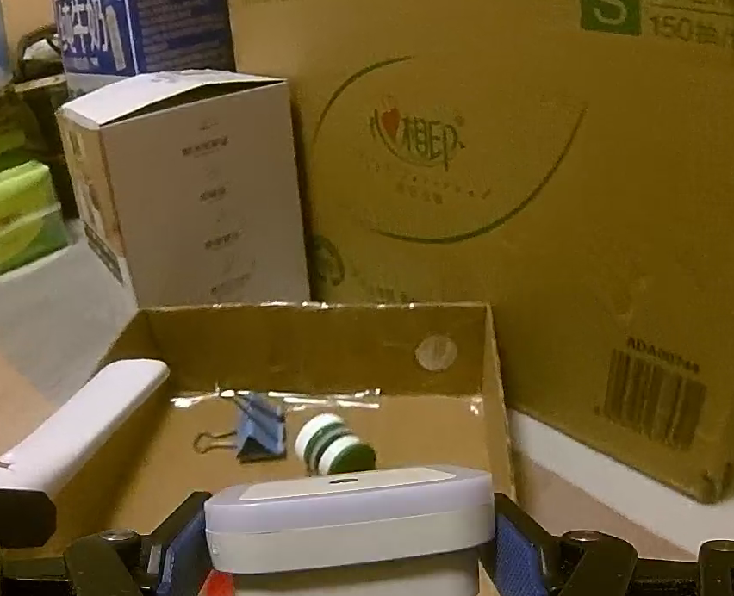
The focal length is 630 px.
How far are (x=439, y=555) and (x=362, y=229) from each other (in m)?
0.327

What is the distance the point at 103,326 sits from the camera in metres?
0.497

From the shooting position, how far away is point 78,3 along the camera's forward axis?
1.726 ft

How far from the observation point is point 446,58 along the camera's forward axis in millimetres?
317

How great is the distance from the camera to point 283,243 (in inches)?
18.00

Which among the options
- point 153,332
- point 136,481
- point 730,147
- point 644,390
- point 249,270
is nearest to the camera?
point 730,147

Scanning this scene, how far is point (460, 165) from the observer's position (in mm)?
339

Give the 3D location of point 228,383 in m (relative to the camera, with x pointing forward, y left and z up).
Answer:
(0.401, 0.088, -0.054)

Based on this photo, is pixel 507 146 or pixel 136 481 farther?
pixel 136 481

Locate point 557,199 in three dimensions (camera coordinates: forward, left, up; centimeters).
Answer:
(30.2, -9.2, 4.9)

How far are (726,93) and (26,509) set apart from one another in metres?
0.290

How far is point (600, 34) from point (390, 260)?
0.207m

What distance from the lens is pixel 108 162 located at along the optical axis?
360mm

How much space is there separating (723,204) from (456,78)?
148 mm

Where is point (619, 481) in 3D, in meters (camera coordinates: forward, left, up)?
(0.320, -0.137, -0.096)

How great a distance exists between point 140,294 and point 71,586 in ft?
1.133

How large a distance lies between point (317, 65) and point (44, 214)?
392 mm

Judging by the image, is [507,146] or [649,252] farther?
[507,146]

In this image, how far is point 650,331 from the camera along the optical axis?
0.950 feet

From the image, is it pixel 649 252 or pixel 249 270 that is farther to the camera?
pixel 249 270

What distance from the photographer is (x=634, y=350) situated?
301mm

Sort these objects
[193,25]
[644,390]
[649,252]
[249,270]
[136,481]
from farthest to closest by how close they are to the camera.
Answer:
[193,25], [249,270], [136,481], [644,390], [649,252]

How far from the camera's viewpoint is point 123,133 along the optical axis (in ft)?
1.177
